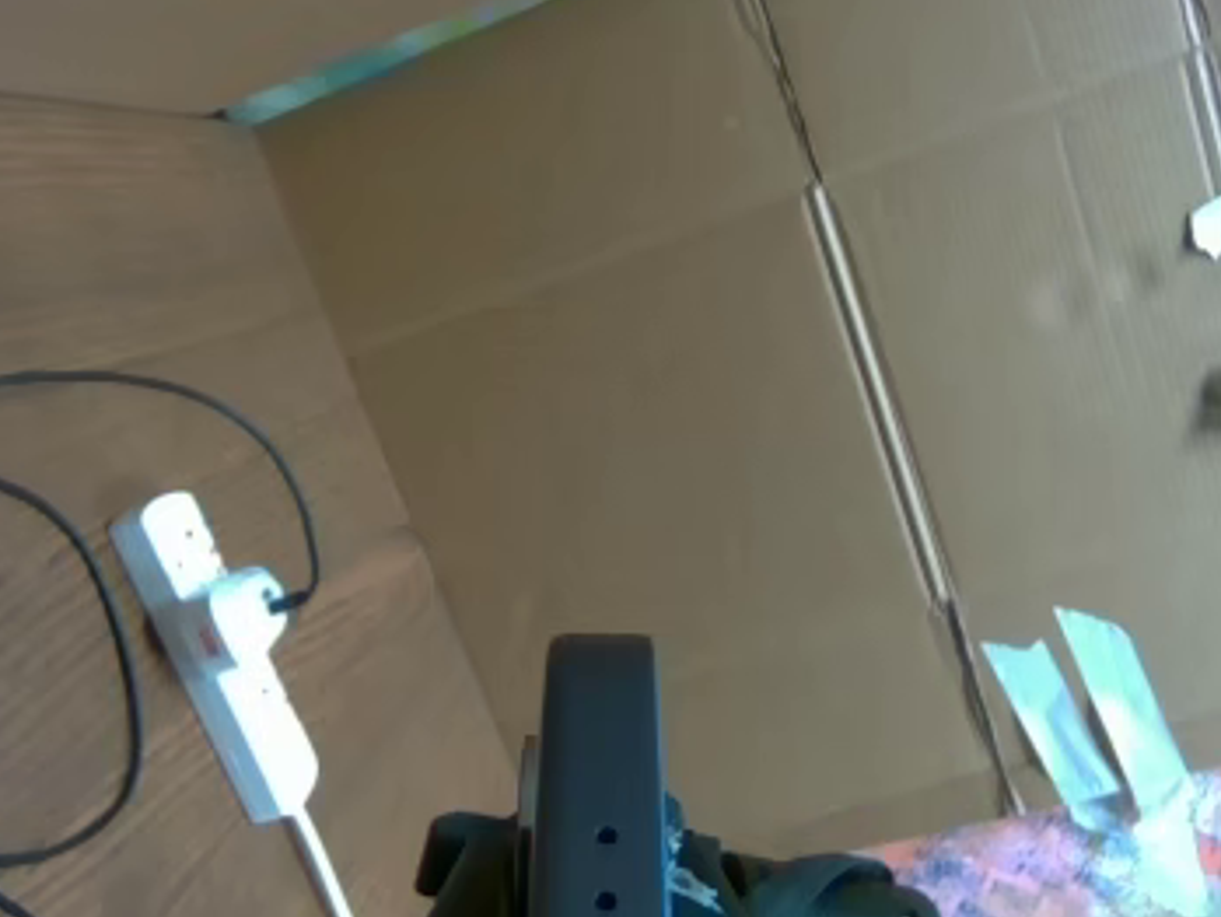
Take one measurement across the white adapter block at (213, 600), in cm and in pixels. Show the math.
Real size ≈ 20.5 cm
Edge pixels: (161, 497), (310, 790)
Apparent size = √((310 - 161)² + (790 - 497)²) = 329 px
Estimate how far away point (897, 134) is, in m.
0.908
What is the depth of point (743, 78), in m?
0.914
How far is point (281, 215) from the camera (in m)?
0.997
